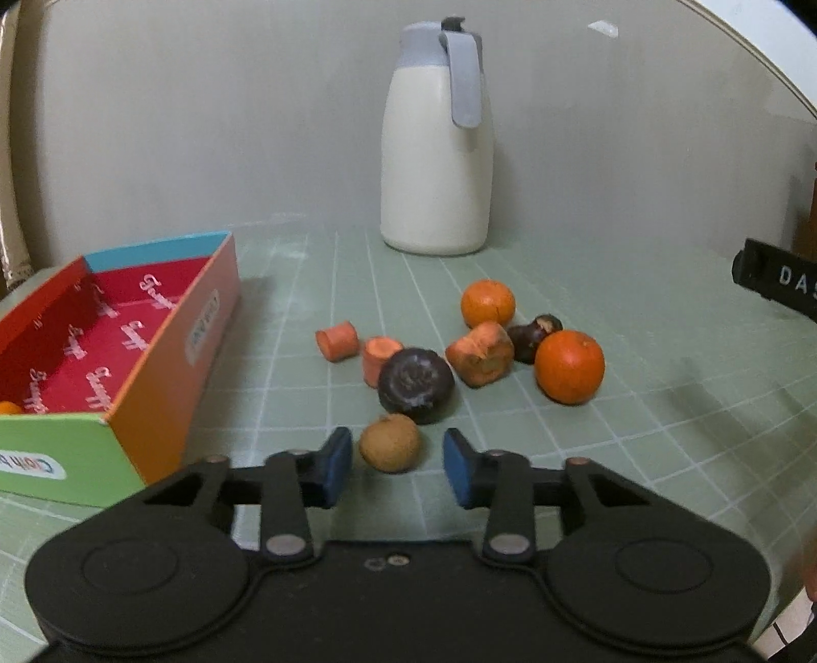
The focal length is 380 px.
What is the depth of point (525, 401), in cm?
20.4
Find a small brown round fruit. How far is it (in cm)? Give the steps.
Pixel: (391, 443)
Opposite edges: (366, 462), (418, 429)
Size in pixels = sqrt((418 - 366)^2 + (462 - 429)^2) = 62 px
Physical size: about 2.6 cm
Depth = focal length * physical size / size in pixels = 380 * 2.6 / 62 = 15.9 cm
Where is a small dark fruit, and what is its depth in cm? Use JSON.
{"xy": [533, 333], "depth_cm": 21.9}
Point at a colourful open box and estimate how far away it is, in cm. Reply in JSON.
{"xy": [153, 367], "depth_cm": 13.5}
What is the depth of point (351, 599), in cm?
4.8
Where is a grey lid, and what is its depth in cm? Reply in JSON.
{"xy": [423, 48], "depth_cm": 29.8}
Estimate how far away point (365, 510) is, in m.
0.143
